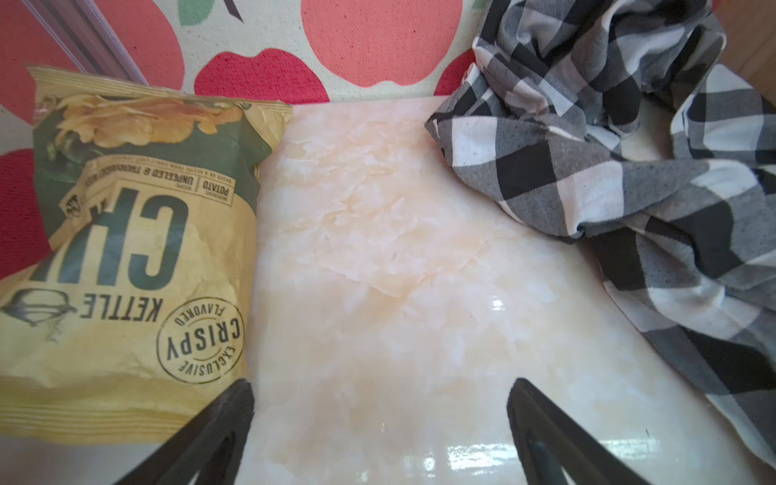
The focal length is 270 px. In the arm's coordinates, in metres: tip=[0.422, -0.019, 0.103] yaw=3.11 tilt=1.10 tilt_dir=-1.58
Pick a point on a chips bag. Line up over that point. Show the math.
Chips bag: pixel (122, 319)
Spot straight below the gripper: (388, 416)
Gap right in the picture ≈ -0.142 m
Gap up in the picture ≈ 0.037 m
Picture right, in the arm's axes = (cos(yaw), sin(yaw)) = (cos(3.11), sin(3.11)) = (-1.000, 0.032)
Picture up, in the arm's axes = (-sin(yaw), cos(yaw)) = (-0.032, -1.000)
Move = gap right × picture right + gap up × picture up = -0.142 × (-1.000, 0.032) + 0.037 × (-0.032, -1.000) = (0.141, -0.042) m
Goal = tip + move = (0.422, -0.019) + (0.141, -0.042) = (0.563, -0.061) m
Length of the move = √(0.141² + (-0.042)²) = 0.147 m
Lined up before moving (within 0.02 m)? 0.147 ≥ 0.02, so no
